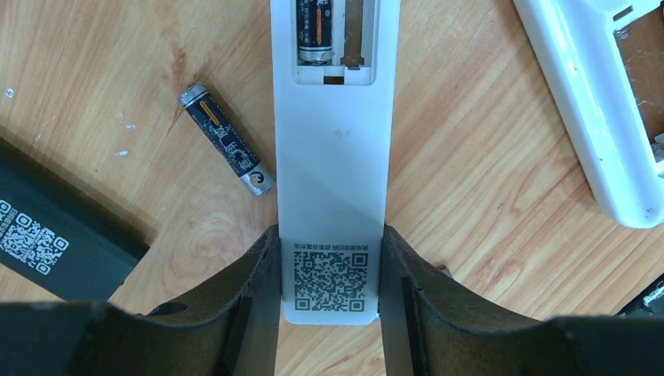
[request] checking depth order, pixel (172,290) or pixel (190,55) nearer the camera? Reply in plain English.
[reply] Measured from the camera, the closer of pixel (172,290) and pixel (190,55) is pixel (190,55).
[request] How much distance separates the camera from pixel (594,115)? Reply in plain English.
[reply] Relative to the camera, pixel (594,115) sits at a depth of 4.6 inches.
[request] Let me know the depth of pixel (223,53). Reply in plain English.
[reply] The depth of pixel (223,53) is 5.0 inches.
[request] how far away is pixel (172,290) from pixel (296,326)
Reply in plain English.
[reply] The distance of pixel (296,326) from pixel (172,290) is about 2.2 inches.
[request] Estimate, in the real 3D scene, the distance from pixel (190,55) to pixel (594,115). Reply in plain English.
[reply] Measured point to point, pixel (190,55) and pixel (594,115) are 5.1 inches apart.
[request] what is distance of pixel (298,180) to the camera
Reply in plain English.
[reply] The z-distance from the camera to pixel (298,180) is 4.7 inches.
[request] Looking at this photo, what's the depth of pixel (226,15)? Reply in plain English.
[reply] The camera depth at pixel (226,15) is 4.8 inches.
